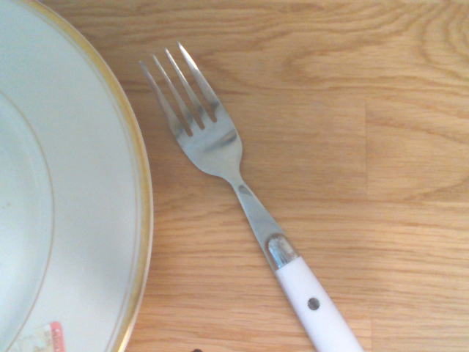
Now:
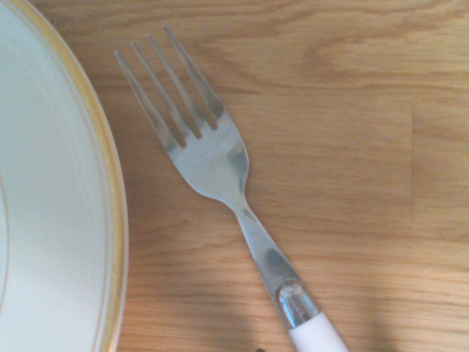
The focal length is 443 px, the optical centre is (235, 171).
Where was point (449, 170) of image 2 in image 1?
[394, 150]
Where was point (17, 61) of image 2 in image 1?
[61, 70]
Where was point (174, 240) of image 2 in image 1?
[184, 209]
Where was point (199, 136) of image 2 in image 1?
[203, 128]
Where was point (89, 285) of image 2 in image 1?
[124, 237]
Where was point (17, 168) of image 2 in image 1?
[63, 151]
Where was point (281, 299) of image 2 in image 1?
[269, 248]
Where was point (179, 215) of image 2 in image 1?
[187, 189]
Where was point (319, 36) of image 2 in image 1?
[294, 50]
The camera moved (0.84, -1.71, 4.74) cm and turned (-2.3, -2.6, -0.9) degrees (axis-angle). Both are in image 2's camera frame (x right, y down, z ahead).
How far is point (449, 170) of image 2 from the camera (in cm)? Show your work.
Same point in image 1: (394, 150)
Lens distortion: small
With the camera's turn undone = (394, 150) rotated by (2.3, 2.6, 0.9) degrees = (418, 134)
Parallax in y = 134 - 170 = -36 px
Pixels from centre = 134 - 171 = -37 px
Depth = (focal length * move down - pixels from centre * move ahead) / parallax = (443 * (-1.71) - (-37) * 4.74) / (-36) = (-757.53 - (-175.38)) / (-36) = -582.15 / (-36) = 16.2 cm
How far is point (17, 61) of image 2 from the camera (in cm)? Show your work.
Same point in image 1: (61, 70)
Lens distortion: small
With the camera's turn undone = (61, 70) rotated by (2.3, 2.6, 0.9) degrees = (84, 50)
Parallax in x = 84 - 17 = 67 px
Pixels from centre = 84 - 235 = -151 px
Depth = (focal length * move right - pixels from centre * move ahead) / parallax = (443 * 0.84 - (-151) * 4.74) / 67 = (372.12 - (-715.74)) / 67 = 1087.86 / 67 = 16.2 cm
